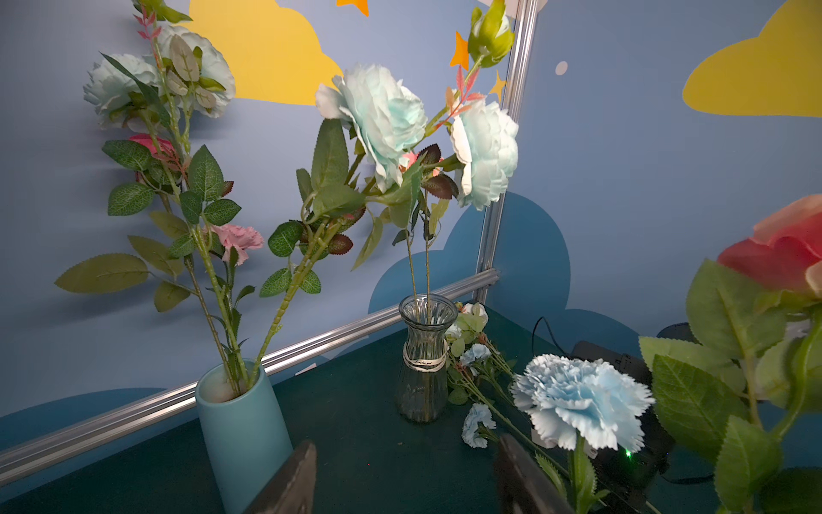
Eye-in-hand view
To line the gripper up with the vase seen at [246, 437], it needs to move 16.9cm to the left.
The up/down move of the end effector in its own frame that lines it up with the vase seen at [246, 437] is 19.4cm down.
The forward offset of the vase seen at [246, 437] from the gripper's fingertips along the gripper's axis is 13.7cm.
